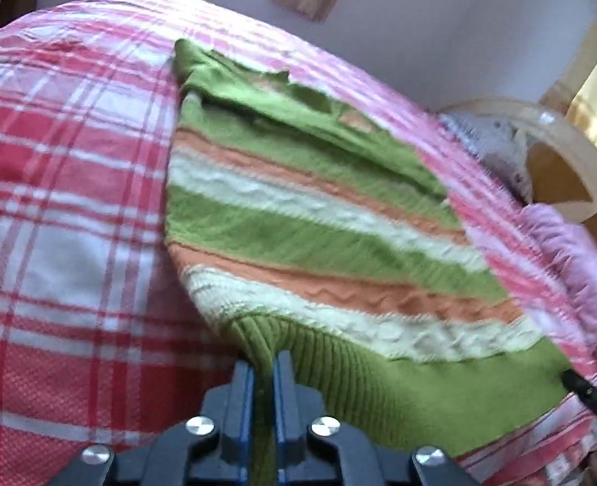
foreground pick, the point at [169, 226] vs the knitted sweater seen at [316, 235]: the point at [169, 226]
farther target (the point at [495, 106], the point at [243, 208]): the point at [495, 106]
distance camera to the point at [289, 233]: 23.8 cm
camera depth of the point at [190, 105]: 27.7 cm
3D distance between the knitted sweater seen at [316, 235] and the point at [111, 33]: 41.3 cm
the point at [289, 233] → the point at [190, 105] length: 15.3 cm
est. distance the point at [497, 323] to the point at [169, 226]: 35.0 cm
